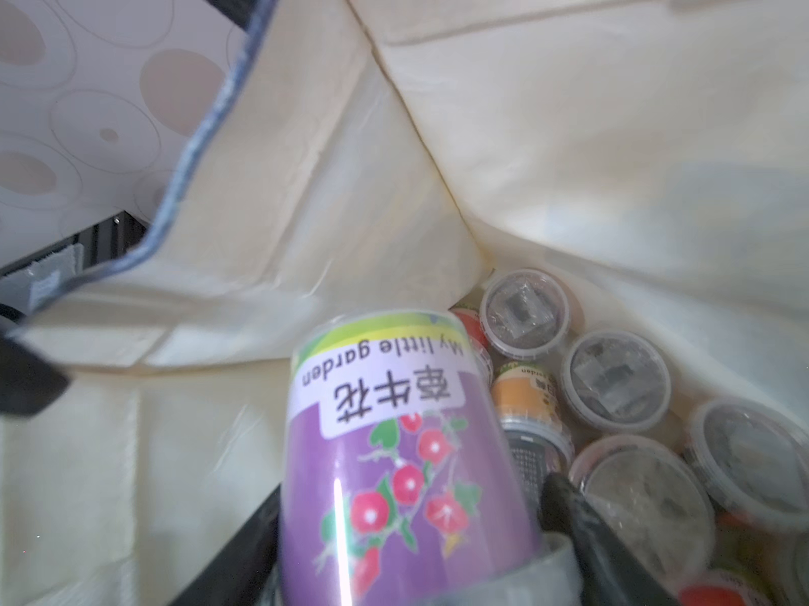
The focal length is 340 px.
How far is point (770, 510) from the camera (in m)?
0.189
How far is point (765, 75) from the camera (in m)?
0.093
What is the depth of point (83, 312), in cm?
8.5
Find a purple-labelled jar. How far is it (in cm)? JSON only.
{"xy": [408, 522], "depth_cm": 5.7}
